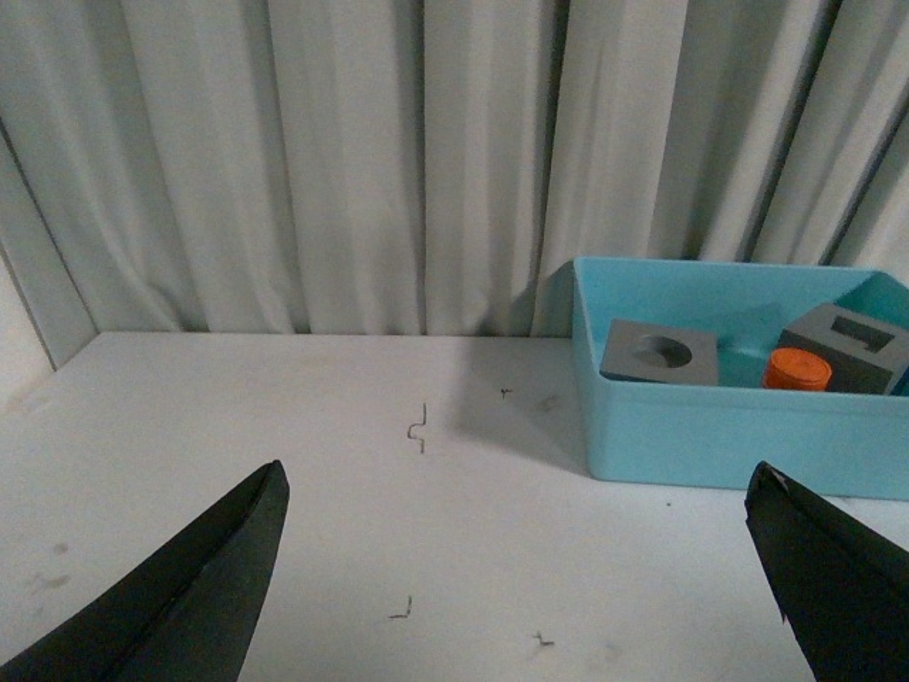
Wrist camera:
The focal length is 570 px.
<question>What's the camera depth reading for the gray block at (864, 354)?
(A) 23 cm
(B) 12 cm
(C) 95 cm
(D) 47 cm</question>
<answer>D</answer>
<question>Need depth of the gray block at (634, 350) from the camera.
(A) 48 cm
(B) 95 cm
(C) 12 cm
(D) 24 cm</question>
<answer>A</answer>
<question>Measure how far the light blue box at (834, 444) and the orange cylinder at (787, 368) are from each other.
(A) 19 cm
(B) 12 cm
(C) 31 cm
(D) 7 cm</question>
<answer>D</answer>
